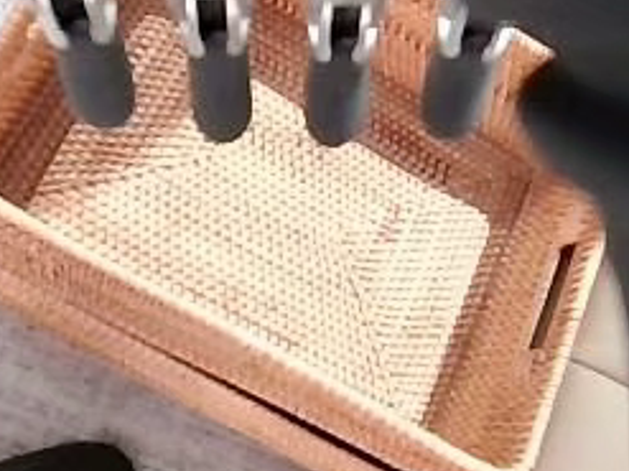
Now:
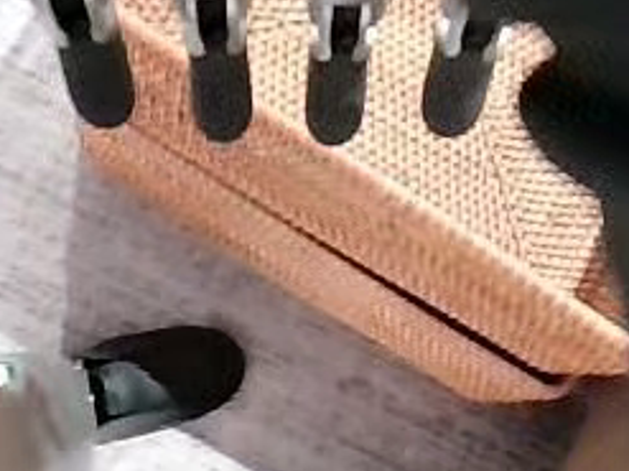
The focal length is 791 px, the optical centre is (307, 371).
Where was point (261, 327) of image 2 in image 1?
[149, 437]
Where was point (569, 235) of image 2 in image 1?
[423, 344]
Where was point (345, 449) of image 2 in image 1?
out of view
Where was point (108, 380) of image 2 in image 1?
out of view
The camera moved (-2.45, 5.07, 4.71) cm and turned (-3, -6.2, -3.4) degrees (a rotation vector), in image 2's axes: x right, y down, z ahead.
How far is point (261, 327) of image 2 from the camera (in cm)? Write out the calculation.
Same point in image 1: (149, 437)
Lens distortion: small
With the camera's turn undone = (149, 437) rotated by (3, 6.2, 3.4) degrees = (234, 388)
Disparity in y = 388 - 327 = 61 px
Pixels from centre = 388 - 371 = 17 px
Depth = (focal length * move down - pixels from centre * move ahead) / disparity = (791 * 5.07 - 17 * 4.71) / 61 = (4010.37 - 80.07) / 61 = 3930.3 / 61 = 64.4 cm
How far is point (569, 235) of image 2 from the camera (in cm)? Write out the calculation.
Same point in image 1: (423, 344)
Lens distortion: small
With the camera's turn undone = (423, 344) rotated by (3, 6.2, 3.4) degrees = (515, 311)
Disparity in y = 311 - 235 = 76 px
Pixels from centre = 311 - 371 = -60 px
Depth = (focal length * move down - pixels from centre * move ahead) / disparity = (791 * 5.07 - (-60) * 4.71) / 76 = (4010.37 - (-282.6)) / 76 = 4292.97 / 76 = 56.5 cm
